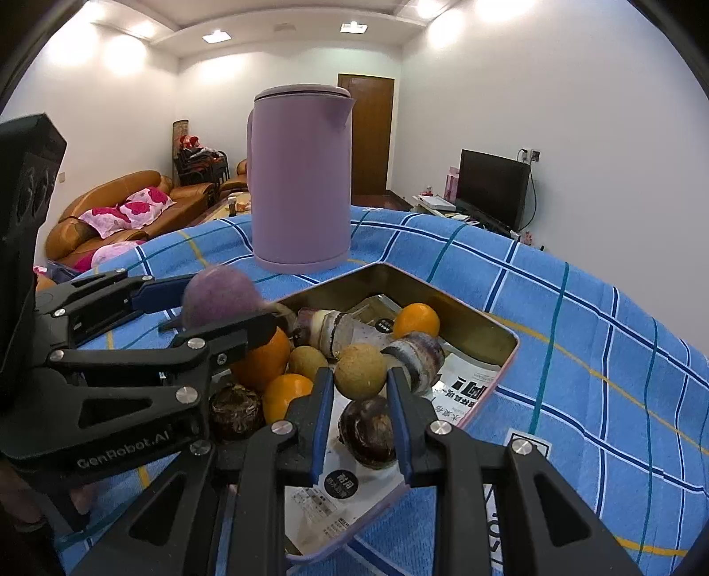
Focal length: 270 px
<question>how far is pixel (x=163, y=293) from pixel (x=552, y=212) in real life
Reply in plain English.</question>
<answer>The distance of pixel (x=552, y=212) from pixel (x=163, y=293) is about 174 cm.</answer>
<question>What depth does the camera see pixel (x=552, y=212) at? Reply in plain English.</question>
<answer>The camera depth at pixel (x=552, y=212) is 122 cm.</answer>
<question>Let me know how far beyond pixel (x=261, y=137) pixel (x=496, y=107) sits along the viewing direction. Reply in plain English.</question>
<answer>Seen from the camera, pixel (x=496, y=107) lies further off than pixel (x=261, y=137) by about 120 cm.</answer>
